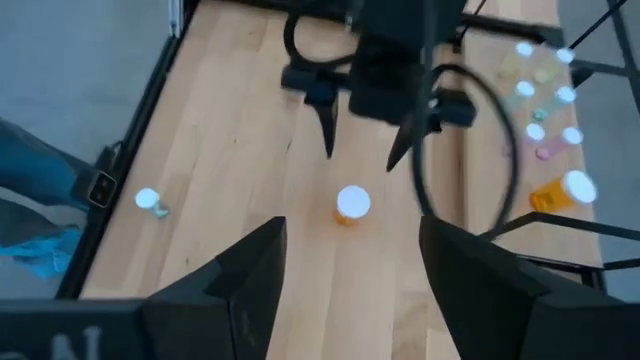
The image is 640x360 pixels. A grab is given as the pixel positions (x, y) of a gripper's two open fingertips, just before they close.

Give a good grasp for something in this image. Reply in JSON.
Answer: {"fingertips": [[330, 195], [369, 219]]}

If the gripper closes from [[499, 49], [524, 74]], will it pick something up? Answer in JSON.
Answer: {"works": true}

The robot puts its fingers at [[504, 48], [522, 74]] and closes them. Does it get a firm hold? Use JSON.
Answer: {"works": true}

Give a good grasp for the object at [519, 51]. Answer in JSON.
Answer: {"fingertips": [[501, 53], [524, 69]]}

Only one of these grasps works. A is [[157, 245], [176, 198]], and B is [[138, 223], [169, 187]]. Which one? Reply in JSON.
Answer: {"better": "B", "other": "slips"}

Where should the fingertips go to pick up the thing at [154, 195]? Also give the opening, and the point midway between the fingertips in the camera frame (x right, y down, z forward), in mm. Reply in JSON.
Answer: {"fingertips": [[142, 218], [166, 192]], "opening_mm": 46, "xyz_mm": [-228, 38, 446]}

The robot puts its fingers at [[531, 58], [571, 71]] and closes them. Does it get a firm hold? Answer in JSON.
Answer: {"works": true}

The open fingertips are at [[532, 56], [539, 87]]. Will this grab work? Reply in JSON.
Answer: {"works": false, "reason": "misses"}

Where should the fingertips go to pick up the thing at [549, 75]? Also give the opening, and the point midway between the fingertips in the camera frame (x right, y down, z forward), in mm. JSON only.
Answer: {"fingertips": [[540, 58], [563, 77]], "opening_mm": 49, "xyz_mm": [398, -187, 547]}

